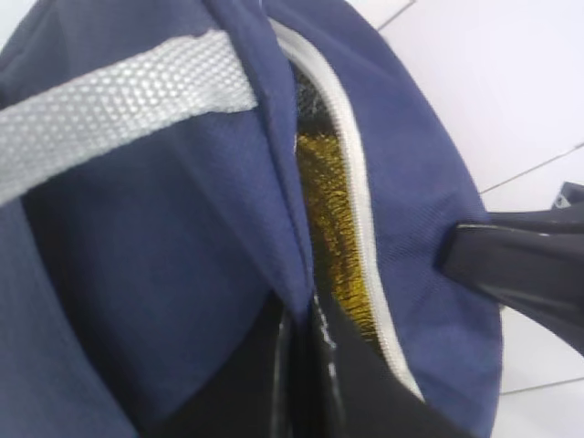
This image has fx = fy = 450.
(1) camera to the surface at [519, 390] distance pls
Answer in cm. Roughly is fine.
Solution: 78cm
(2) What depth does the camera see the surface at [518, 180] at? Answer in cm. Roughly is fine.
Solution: 77cm
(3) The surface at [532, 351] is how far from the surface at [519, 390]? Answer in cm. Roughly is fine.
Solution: 8cm
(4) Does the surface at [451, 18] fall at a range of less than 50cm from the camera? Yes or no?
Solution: no
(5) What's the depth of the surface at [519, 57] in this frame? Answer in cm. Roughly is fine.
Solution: 71cm
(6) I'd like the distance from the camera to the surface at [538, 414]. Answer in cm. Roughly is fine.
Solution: 76cm
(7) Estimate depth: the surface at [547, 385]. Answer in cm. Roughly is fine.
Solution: 75cm
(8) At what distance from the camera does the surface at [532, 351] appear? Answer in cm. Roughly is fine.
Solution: 76cm
